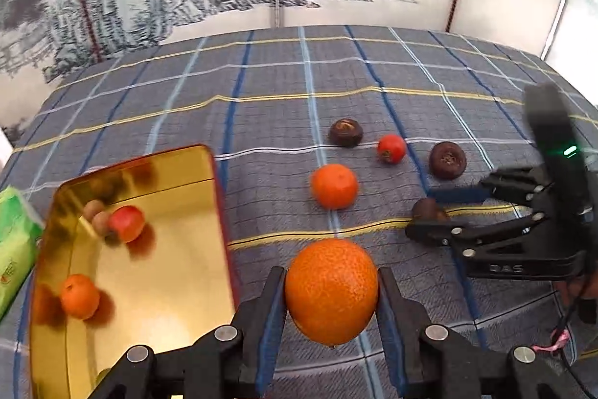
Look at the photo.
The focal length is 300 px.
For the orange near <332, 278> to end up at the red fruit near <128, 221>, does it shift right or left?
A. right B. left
B
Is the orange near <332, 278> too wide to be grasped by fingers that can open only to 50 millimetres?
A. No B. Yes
A
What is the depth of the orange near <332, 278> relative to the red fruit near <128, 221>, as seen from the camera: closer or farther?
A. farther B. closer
B
